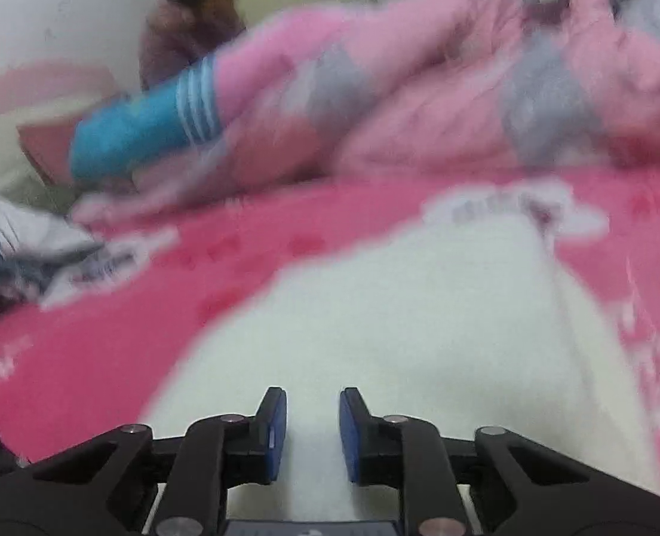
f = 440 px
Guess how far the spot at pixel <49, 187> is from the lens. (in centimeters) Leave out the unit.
99
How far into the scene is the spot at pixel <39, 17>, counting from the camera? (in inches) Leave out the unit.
49
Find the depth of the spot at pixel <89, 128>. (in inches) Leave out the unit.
35
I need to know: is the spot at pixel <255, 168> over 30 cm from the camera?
Yes.
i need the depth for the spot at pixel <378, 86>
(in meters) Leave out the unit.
0.74
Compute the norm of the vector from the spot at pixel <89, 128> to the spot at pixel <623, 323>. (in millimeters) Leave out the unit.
1053
